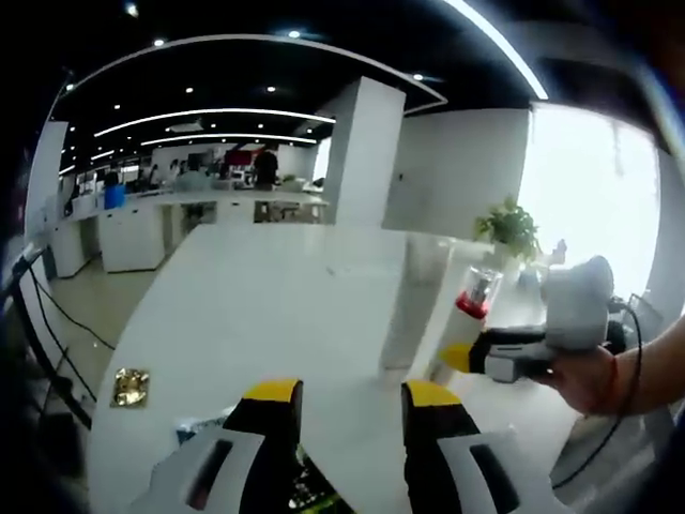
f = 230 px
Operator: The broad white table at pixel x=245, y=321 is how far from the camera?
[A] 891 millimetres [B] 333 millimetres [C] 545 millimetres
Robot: B
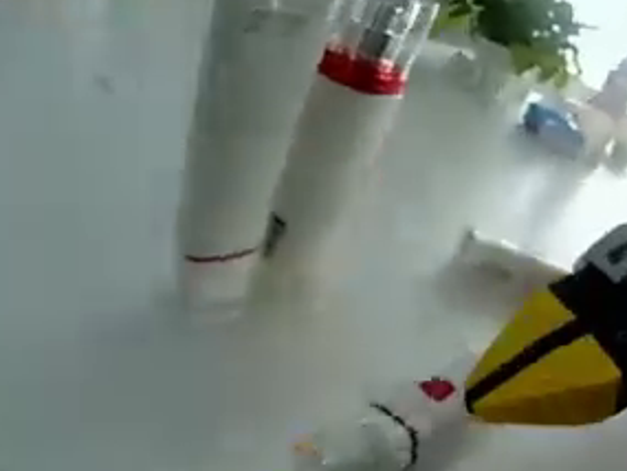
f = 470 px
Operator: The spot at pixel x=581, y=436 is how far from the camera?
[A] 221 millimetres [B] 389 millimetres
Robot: A
